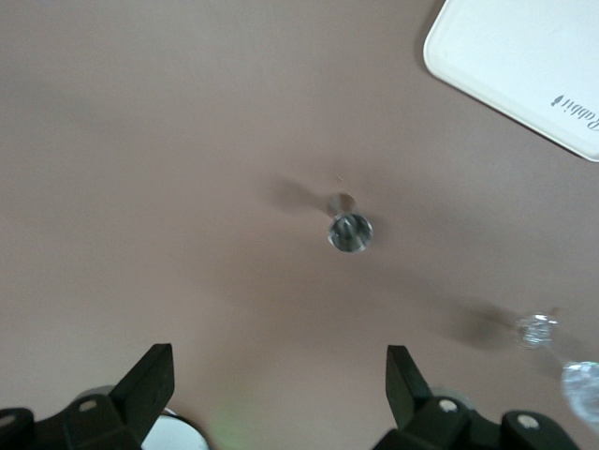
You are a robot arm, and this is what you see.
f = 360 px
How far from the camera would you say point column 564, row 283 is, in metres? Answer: It's about 0.558 m away.
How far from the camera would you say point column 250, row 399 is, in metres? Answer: It's about 0.629 m away.
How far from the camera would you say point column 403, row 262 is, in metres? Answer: It's about 0.543 m away.
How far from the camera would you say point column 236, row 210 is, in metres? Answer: It's about 0.512 m away.
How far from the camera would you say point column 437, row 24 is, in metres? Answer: It's about 0.434 m away.
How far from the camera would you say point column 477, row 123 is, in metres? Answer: It's about 0.475 m away.
